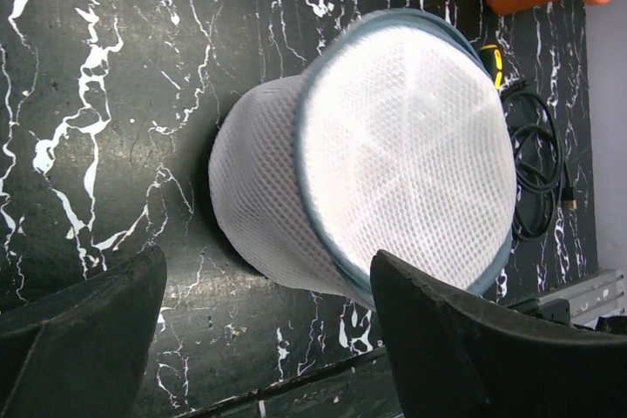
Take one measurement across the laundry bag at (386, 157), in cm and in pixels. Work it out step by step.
Physical size ≈ 19.4 cm
Endpoints: (209, 181), (509, 142)
Size in the image = √((509 - 209)² + (181 - 142)²) = 303 px
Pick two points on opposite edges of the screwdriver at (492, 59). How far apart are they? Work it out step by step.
Physical size ≈ 4.2 cm
Endpoints: (485, 45), (502, 78)
Size in the image = √((502 - 485)² + (78 - 45)²) = 37 px
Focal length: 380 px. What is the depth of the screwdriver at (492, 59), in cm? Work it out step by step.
Depth = focal length · physical size / size in the image = 380 · 4.2 / 37 = 43.1 cm
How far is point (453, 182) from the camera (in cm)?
22.6
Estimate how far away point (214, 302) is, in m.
0.279
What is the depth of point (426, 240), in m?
0.217
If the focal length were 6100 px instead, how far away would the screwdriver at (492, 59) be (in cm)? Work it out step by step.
Depth = focal length · physical size / size in the image = 6100 · 4.2 / 37 = 692.4 cm
